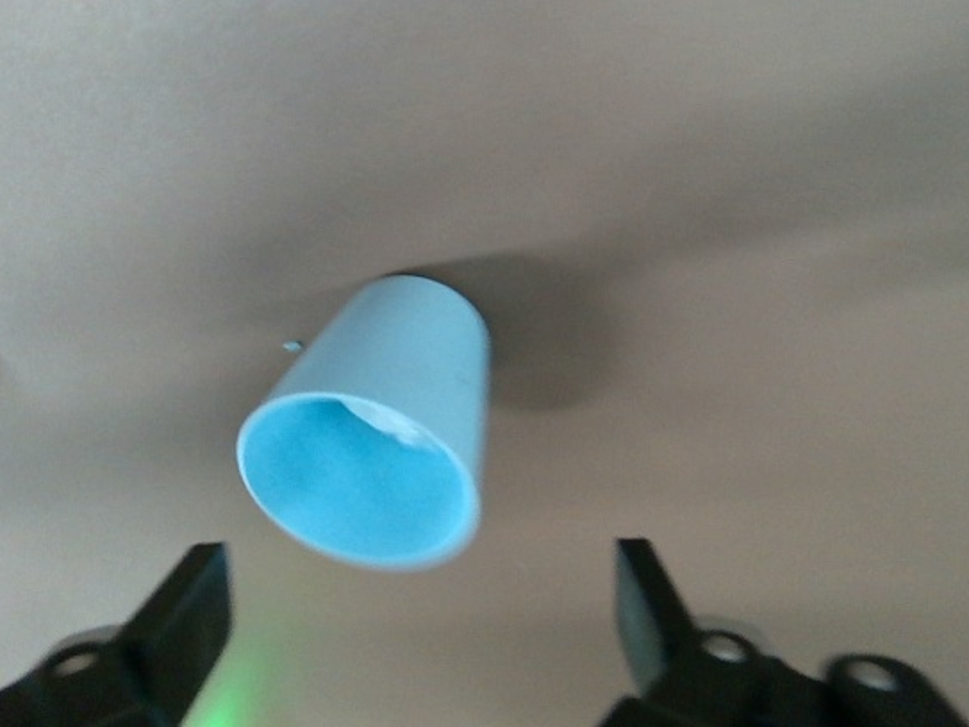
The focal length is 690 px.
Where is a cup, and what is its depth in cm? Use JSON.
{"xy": [363, 449], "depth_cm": 25.8}
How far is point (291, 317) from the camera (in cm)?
29.8
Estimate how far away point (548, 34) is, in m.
0.215
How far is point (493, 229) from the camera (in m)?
0.256
